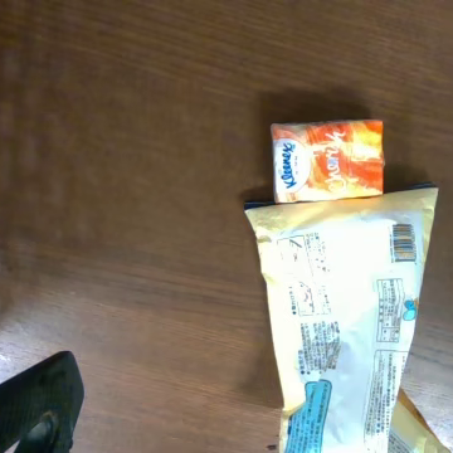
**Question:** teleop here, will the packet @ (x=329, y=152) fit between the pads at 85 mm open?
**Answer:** Yes

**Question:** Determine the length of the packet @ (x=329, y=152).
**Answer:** Somewhere around 72 mm.

